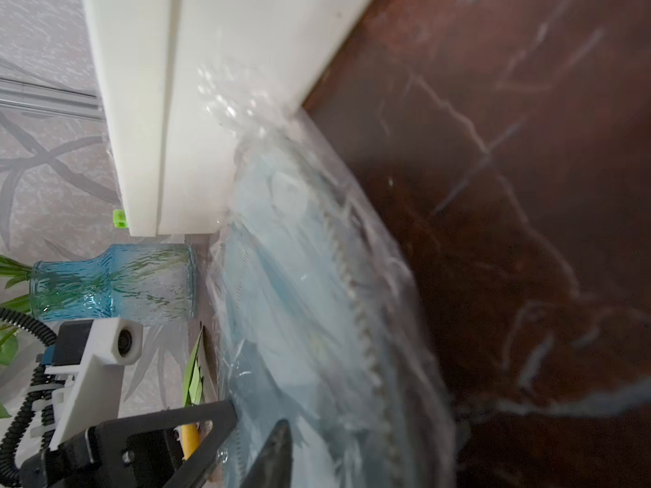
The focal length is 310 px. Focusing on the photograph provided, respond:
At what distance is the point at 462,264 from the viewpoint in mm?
75

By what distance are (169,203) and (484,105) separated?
0.642 feet

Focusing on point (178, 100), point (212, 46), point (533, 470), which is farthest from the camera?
point (178, 100)

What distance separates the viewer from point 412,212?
8.9 centimetres

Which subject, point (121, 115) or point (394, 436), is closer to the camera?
point (394, 436)

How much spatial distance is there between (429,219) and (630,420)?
53mm

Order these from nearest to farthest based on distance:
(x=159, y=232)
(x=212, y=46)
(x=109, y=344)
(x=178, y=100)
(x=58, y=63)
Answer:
(x=212, y=46), (x=178, y=100), (x=109, y=344), (x=159, y=232), (x=58, y=63)

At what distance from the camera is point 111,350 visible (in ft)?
0.749

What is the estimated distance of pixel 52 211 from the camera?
0.577 meters

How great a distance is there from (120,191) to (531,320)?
7.87 inches

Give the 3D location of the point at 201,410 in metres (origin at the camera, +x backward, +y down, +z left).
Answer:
(-0.200, 0.101, 0.080)

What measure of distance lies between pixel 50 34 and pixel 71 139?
0.683 feet

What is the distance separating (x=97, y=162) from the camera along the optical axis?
24.34 inches

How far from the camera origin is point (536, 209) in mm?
60

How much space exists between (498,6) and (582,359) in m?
0.068

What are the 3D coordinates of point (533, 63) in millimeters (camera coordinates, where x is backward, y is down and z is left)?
(-61, -33, -41)

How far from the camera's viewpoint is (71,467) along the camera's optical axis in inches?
7.09

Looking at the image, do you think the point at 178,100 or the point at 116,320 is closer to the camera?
the point at 178,100

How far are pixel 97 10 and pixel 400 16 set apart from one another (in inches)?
3.00

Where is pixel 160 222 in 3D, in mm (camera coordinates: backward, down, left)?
(-239, -15, 124)

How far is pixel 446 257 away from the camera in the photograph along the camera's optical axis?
0.260ft

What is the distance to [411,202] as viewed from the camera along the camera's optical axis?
0.090 m

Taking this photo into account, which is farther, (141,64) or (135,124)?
(135,124)
